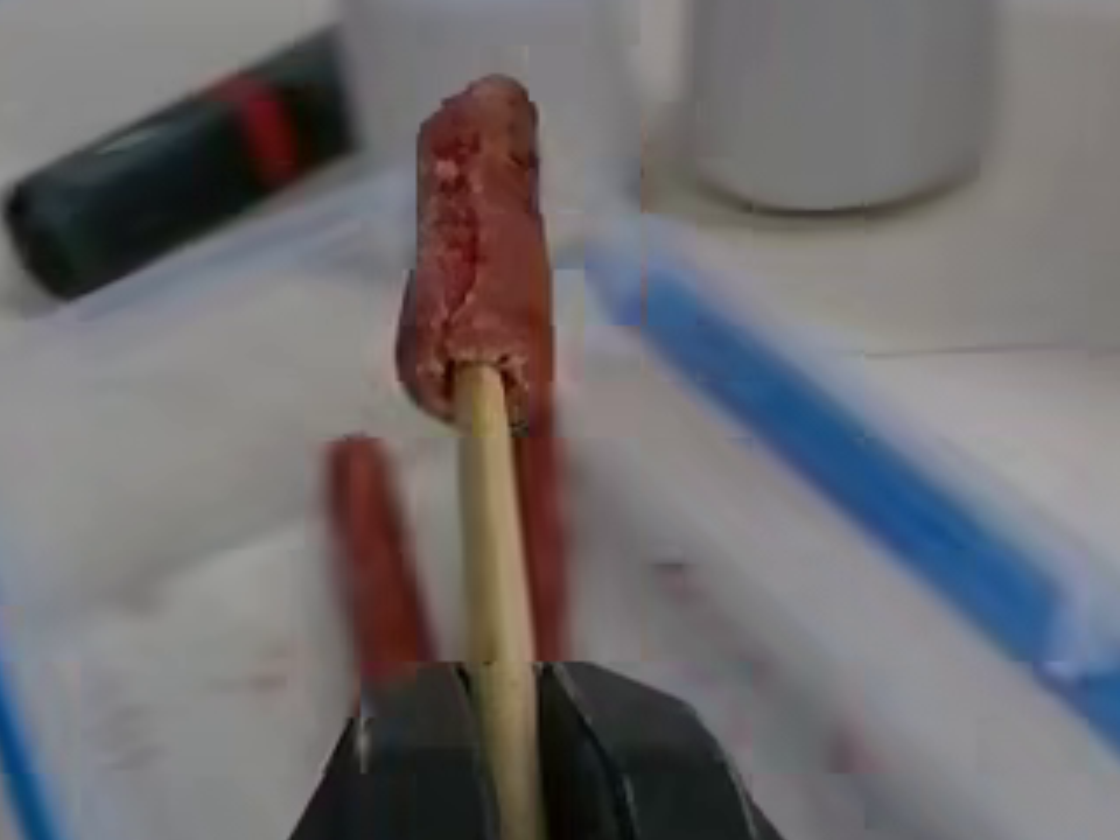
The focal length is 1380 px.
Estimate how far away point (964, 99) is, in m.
0.327
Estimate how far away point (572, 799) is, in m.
0.078
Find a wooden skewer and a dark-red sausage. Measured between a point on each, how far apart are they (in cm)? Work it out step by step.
Wooden skewer: at (498, 554), depth ≈ 10.5 cm
Dark-red sausage: at (470, 243), depth ≈ 15.0 cm
Offset across the image ≈ 3.6 cm
Depth offset = 15.0 - 10.5 = 4.5 cm
Total distance = √(offset across the image² + depth offset²) = √(3.6² + 4.5²) = 5.8 cm
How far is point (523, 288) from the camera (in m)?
0.143
